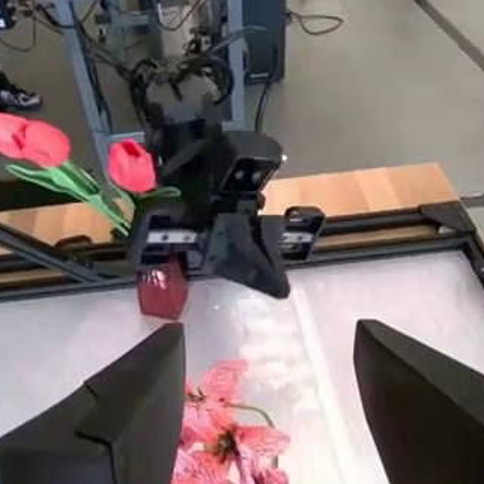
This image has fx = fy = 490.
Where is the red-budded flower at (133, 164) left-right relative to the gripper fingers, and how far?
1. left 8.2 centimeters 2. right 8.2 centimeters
1
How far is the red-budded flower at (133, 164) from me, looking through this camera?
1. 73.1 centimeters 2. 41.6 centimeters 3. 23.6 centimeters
2
